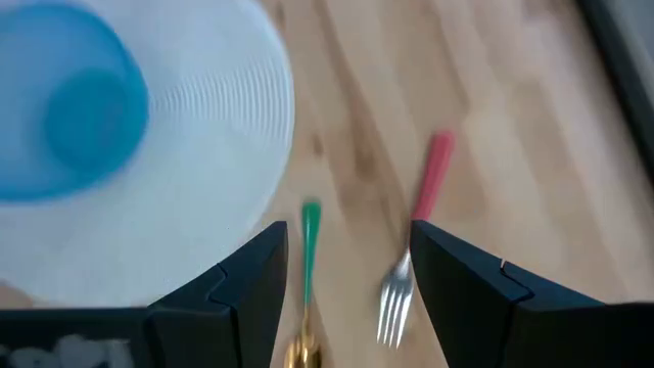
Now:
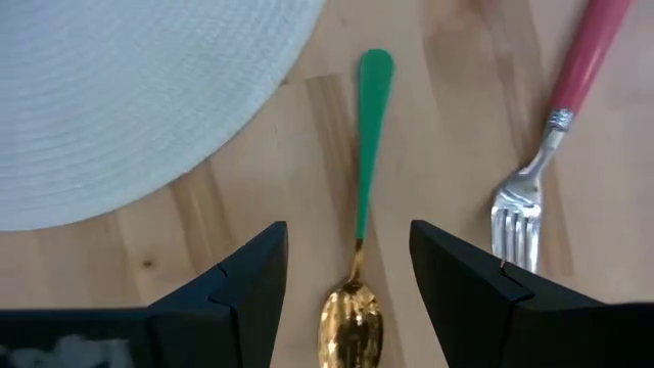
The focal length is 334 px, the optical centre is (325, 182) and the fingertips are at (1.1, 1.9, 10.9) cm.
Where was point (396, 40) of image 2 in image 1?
[322, 191]
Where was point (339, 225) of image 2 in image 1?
[295, 297]
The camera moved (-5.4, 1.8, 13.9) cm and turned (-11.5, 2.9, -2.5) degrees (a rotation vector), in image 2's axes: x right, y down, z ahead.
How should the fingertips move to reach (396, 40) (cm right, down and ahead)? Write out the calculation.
Match in image 1: (322, 191)
Lens distortion: small
Corrected for the turn = (322, 191) rotated by (11.5, -2.9, 2.5) degrees = (306, 123)
Shift in x = 306 - 396 = -90 px
Pixels from centre = 306 - 325 = -19 px
Depth = (focal length * move right - pixels from centre * move ahead) / shift = (334 * (-5.4) - (-19) * 13.9) / (-90) = (-1803.6 - (-264.1)) / (-90) = -1539.5 / (-90) = 17.1 cm
Right of the camera = (x - centre x) * depth / focal length = (396 - 325) * 17.1 / 334 = 3.6 cm
Down from the camera = (y - centre y) * depth / focal length = (40 - 182) * 17.1 / 334 = -7.3 cm
Offset = (right, down, depth) - fingertips = (3.6, -7.3, 17.1) - (1.1, 1.9, 10.9) = (2.5, -9.2, 6.2) cm
Between the fingers? no
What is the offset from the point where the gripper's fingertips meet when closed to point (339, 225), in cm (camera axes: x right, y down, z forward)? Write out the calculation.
Match in image 1: (295, 297)
Lens distortion: small
Corrected for the turn = (295, 297) rotated by (11.5, -2.9, 2.5) degrees = (276, 225)
Shift in x = 276 - 339 = -63 px
Pixels from centre = 276 - 325 = -49 px
Depth = (focal length * move right - pixels from centre * move ahead) / shift = (334 * (-5.4) - (-49) * 13.9) / (-63) = (-1803.6 - (-681.1)) / (-63) = -1122.5 / (-63) = 17.8 cm
Right of the camera = (x - centre x) * depth / focal length = (339 - 325) * 17.8 / 334 = 0.7 cm
Down from the camera = (y - centre y) * depth / focal length = (225 - 182) * 17.8 / 334 = 2.3 cm
Offset = (right, down, depth) - fingertips = (0.7, 2.3, 17.8) - (1.1, 1.9, 10.9) = (-0.4, 0.4, 6.9) cm
Between the fingers? no
